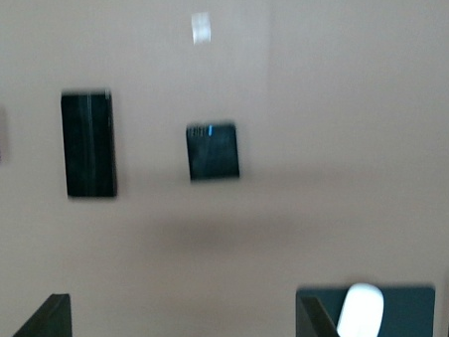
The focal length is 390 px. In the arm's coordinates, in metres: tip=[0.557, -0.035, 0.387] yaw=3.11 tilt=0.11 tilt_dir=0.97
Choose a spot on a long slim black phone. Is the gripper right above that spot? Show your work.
Long slim black phone: at (85, 110)
Going straight down, the gripper lands at: (219, 152)
Error right in the image ~ -0.187 m
Error up in the image ~ 0.062 m
Image right, in the arm's axes = (cos(yaw), sin(yaw)) = (cos(3.11), sin(3.11)) = (-1.000, 0.032)
Image up, in the arm's axes = (-sin(yaw), cos(yaw)) = (-0.032, -1.000)
Move = error right * image right + error up * image up = -0.187 * (-1.000, 0.032) + 0.062 * (-0.032, -1.000) = (0.185, -0.068) m
New position = tip + move = (0.557, -0.035) + (0.185, -0.068) = (0.742, -0.103) m
Distance to move = sqrt(0.185**2 + (-0.068)**2) = 0.197 m
Lined up (within 0.02 m)? 0.197 >= 0.02, so no
